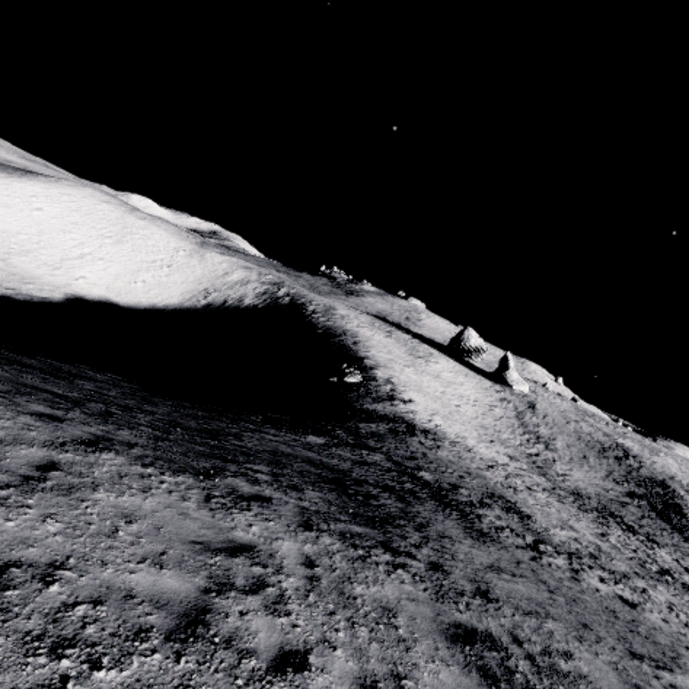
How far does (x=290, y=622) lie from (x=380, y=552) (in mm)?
3895

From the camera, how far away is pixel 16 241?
73.0 meters

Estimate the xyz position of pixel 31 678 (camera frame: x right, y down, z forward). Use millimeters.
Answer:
(-2394, 2528, 3731)

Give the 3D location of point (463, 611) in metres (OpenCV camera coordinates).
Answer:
(2.11, 4.71, 8.87)

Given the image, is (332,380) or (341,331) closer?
(332,380)

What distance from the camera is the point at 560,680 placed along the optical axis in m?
8.13

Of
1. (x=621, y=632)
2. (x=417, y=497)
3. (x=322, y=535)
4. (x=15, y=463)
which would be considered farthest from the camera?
(x=417, y=497)

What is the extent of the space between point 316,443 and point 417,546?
30.7 ft

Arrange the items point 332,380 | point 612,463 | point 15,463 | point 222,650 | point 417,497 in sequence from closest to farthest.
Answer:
1. point 222,650
2. point 15,463
3. point 417,497
4. point 332,380
5. point 612,463

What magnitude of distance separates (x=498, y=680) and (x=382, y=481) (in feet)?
35.0

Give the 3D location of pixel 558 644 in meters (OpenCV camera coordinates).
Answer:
(4.06, 5.66, 9.59)

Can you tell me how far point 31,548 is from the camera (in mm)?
4973

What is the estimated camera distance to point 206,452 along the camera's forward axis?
10.9m

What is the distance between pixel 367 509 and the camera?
41.5 feet

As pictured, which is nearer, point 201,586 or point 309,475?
point 201,586

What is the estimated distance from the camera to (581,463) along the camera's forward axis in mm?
66421

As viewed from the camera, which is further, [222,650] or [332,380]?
[332,380]

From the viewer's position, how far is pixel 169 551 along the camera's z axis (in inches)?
241

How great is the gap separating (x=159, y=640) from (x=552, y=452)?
70020 mm

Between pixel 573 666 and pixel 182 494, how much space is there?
24.6ft

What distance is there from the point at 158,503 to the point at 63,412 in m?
3.29

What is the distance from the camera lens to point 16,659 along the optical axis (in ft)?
12.5

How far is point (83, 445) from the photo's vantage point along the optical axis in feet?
25.2
